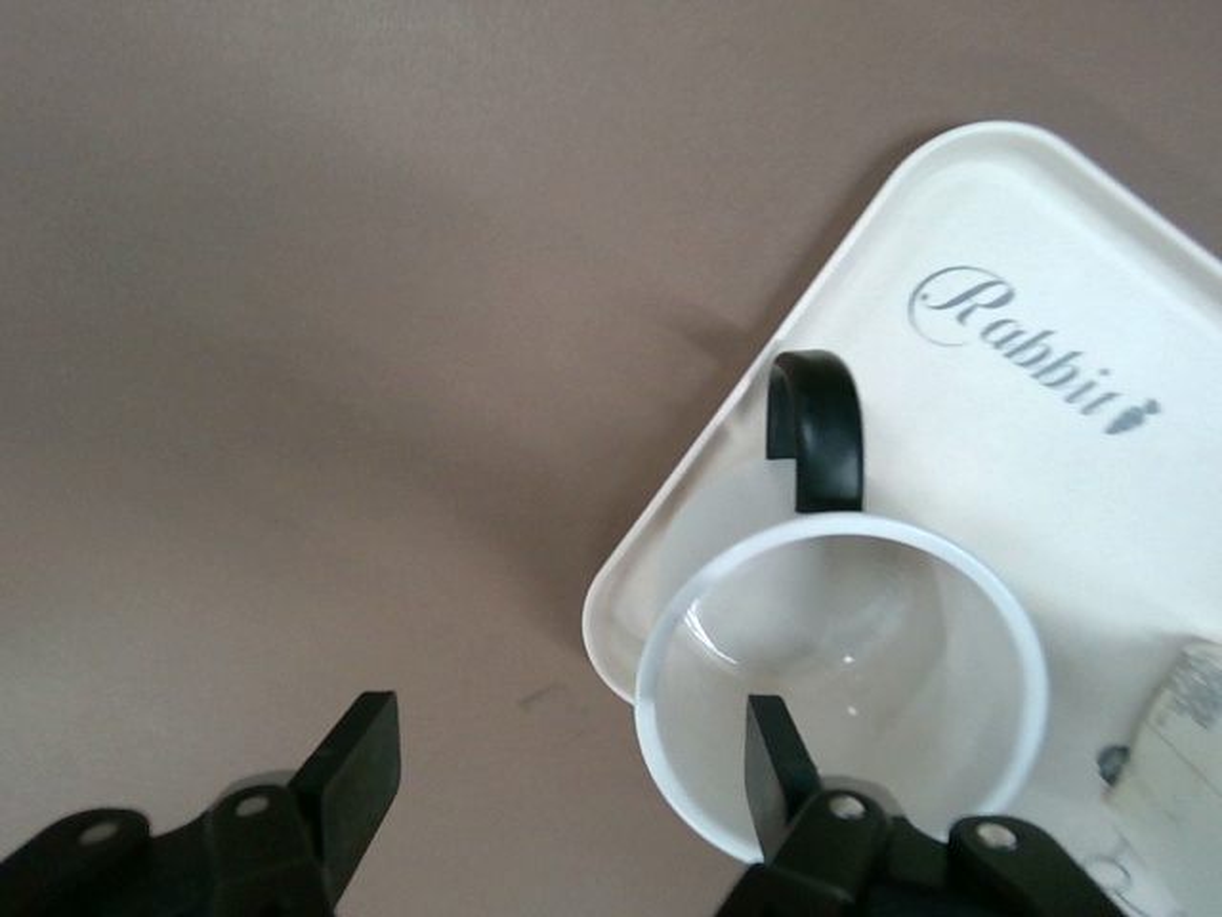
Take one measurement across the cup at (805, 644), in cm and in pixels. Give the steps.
Real span ~ 8.8 cm
Endpoints: (646, 761), (948, 540)
Apparent span = sqrt((948 - 646)**2 + (761 - 540)**2) = 374 px
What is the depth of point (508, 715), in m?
0.280
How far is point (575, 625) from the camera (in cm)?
27.0
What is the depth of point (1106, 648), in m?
0.255
